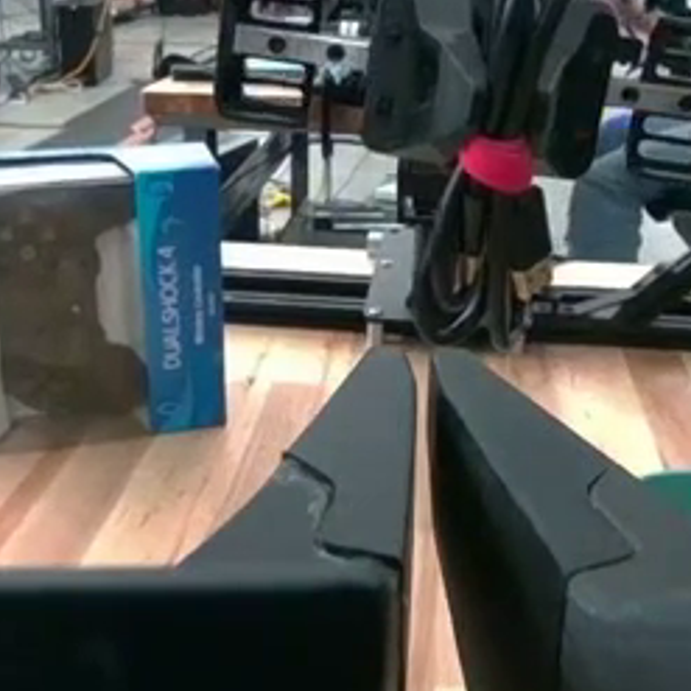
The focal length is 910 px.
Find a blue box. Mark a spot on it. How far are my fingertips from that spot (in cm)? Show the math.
Where the fingertips would meet: at (442, 394), depth ≈ 11.0 cm
Blue box: at (57, 241), depth ≈ 51.0 cm
Forward = object depth − fingertip depth = 51.0 − 11.0 = 40.0 cm
Right of the fingertips ≈ -18.0 cm
Down from the fingertips ≈ -1.6 cm
Straight-line distance = √(forward² + right² + down²) = √(40.0² + (-18.0)² + (-1.6)²) = 43.9 cm
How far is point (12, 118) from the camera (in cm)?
409.0
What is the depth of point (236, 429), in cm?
55.6
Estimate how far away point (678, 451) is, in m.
0.54
